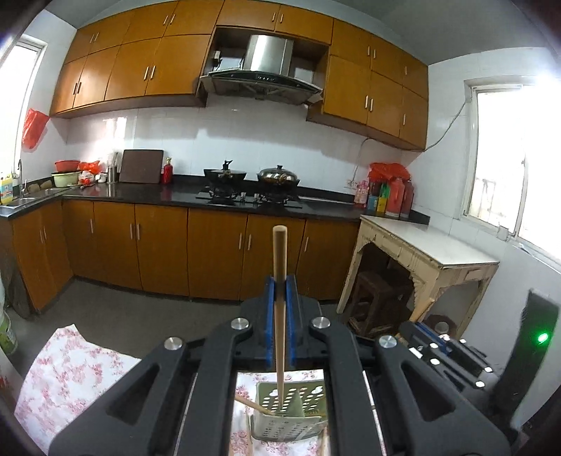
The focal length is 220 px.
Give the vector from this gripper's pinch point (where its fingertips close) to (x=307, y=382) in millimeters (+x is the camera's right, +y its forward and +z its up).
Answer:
(42, 130, -196)

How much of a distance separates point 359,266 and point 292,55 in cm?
193.1

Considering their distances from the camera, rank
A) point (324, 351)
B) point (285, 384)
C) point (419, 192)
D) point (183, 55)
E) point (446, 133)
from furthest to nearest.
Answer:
point (419, 192), point (446, 133), point (183, 55), point (285, 384), point (324, 351)

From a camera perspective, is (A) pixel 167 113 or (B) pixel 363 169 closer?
(A) pixel 167 113

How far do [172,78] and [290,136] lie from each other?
1.116 metres

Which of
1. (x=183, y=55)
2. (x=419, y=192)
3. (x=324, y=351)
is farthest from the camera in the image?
(x=419, y=192)

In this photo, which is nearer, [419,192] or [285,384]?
[285,384]

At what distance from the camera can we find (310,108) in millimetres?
1645

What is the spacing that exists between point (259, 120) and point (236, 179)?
2.102ft

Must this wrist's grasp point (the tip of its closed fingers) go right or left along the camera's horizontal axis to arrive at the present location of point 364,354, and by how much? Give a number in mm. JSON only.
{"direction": "right", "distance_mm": 33}

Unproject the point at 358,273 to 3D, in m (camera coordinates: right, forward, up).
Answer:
(0.596, 1.528, -0.333)

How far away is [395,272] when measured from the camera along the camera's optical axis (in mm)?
1432

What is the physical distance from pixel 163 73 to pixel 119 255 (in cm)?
136.9

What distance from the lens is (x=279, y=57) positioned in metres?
1.250

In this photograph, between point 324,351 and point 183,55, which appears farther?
point 183,55

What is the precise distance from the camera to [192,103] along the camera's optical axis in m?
1.416

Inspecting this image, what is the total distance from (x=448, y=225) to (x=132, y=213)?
239.4cm

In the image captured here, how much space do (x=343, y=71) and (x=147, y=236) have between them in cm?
188.3

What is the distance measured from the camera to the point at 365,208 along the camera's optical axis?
1923 mm

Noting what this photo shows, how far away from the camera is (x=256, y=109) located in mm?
1646

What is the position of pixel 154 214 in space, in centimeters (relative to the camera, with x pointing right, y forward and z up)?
(-79.9, 121.0, 9.4)

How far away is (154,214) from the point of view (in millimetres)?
1210

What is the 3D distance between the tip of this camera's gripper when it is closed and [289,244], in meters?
1.324

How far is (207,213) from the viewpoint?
128.2 cm

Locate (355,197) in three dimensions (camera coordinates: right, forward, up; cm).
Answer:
(73.7, 199.3, 30.4)

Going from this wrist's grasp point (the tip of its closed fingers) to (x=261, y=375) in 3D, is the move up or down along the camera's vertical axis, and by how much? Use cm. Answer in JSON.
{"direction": "down", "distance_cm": 29.0}

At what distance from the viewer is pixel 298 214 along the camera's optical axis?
139.3 cm
